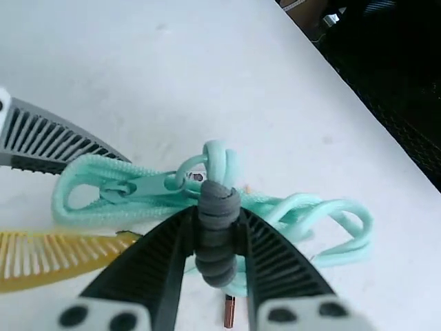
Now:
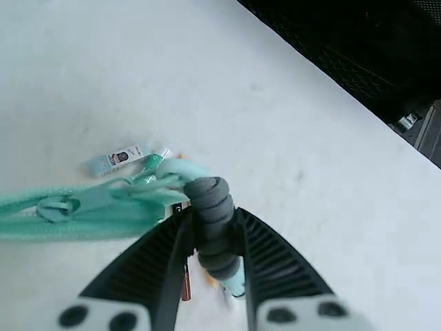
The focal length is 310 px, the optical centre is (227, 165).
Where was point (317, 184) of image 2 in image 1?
[374, 245]
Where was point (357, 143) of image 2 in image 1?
[421, 215]
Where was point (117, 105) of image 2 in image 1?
[208, 126]
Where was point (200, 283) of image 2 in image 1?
[246, 310]
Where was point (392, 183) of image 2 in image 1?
out of view
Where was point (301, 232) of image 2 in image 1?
[350, 288]
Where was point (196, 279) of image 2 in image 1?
[243, 305]
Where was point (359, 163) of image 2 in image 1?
[419, 234]
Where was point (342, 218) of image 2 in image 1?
[393, 286]
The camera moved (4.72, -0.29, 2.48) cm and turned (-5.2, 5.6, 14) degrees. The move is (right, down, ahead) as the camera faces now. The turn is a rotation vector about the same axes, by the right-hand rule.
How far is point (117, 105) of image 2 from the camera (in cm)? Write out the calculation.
Match in image 1: (208, 126)
Lens distortion: small
Corrected for the turn = (208, 126) rotated by (5.2, -5.6, -14) degrees = (164, 106)
Parallax in x = 164 - 117 = 47 px
Pixels from centre = 164 - 227 = -63 px
Depth = (focal length * move right - pixels from centre * move ahead) / parallax = (310 * 4.72 - (-63) * 2.48) / 47 = (1463.2 - (-156.24)) / 47 = 1619.44 / 47 = 34.5 cm
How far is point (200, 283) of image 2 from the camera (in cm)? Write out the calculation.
Match in image 1: (246, 310)
Lens distortion: small
Corrected for the turn = (246, 310) rotated by (5.2, -5.6, -14) degrees = (246, 272)
Parallax in x = 246 - 200 = 46 px
Pixels from centre = 246 - 227 = 19 px
Depth = (focal length * move right - pixels from centre * move ahead) / parallax = (310 * 4.72 - 19 * 2.48) / 46 = (1463.2 - 47.12) / 46 = 1416.08 / 46 = 30.8 cm
